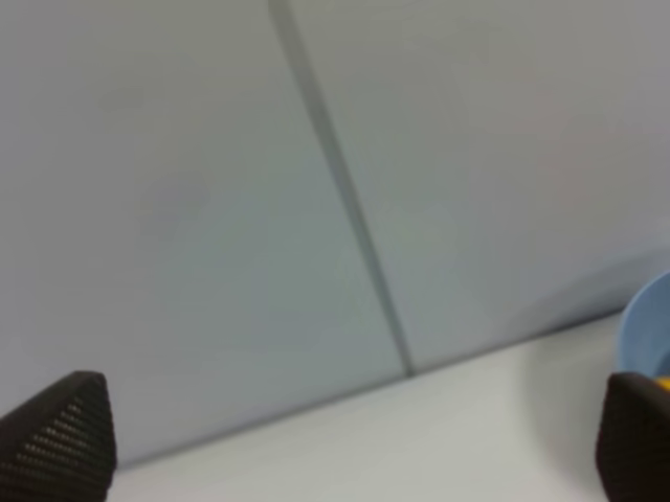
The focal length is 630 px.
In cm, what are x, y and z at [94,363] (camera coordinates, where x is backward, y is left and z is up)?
(-57.5, 21.4, -10.5)

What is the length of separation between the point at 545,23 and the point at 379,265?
229 millimetres

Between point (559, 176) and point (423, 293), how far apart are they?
0.505 feet

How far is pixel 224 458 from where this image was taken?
61.4 centimetres

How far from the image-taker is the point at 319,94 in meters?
0.457

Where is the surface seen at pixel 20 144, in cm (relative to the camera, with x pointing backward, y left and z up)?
(-45.1, 22.0, 7.1)

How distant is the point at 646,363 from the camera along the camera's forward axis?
527 millimetres

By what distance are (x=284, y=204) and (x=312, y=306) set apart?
11.2cm

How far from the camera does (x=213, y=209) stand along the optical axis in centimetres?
50.0

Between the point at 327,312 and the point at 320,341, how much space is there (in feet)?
0.120

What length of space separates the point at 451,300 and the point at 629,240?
16.5 cm

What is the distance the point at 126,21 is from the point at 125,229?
0.161 meters

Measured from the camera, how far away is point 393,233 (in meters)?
0.536

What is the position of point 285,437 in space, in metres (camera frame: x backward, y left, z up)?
(-0.609, 0.046, -0.182)

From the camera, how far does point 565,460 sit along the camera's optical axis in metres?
0.504

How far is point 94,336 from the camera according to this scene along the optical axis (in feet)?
1.837

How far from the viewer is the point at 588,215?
55.2cm

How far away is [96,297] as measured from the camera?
21.08 inches
